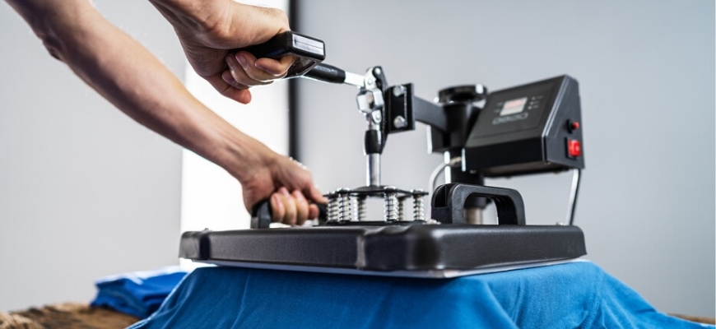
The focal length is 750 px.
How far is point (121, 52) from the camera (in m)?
1.181
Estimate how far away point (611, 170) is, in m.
1.641
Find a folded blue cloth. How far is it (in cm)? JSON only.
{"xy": [137, 290], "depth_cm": 126.9}
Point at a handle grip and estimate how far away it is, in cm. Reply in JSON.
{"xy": [460, 193], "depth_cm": 80.4}
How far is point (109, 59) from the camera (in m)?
1.160
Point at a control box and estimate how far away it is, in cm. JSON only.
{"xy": [527, 131], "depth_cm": 111.4}
